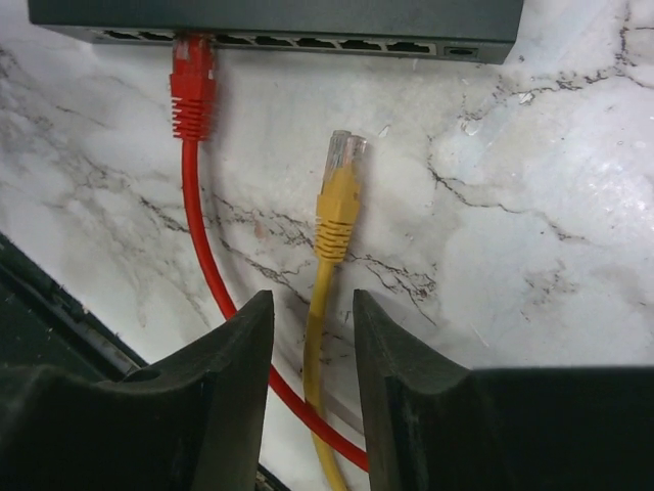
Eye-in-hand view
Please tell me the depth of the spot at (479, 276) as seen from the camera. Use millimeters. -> 138 mm
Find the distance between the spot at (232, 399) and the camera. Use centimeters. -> 8.7 cm
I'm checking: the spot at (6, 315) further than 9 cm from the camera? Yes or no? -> yes
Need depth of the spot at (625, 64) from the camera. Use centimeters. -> 11.5 cm
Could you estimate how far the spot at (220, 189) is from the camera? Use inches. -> 6.2 in
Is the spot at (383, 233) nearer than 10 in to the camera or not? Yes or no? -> yes
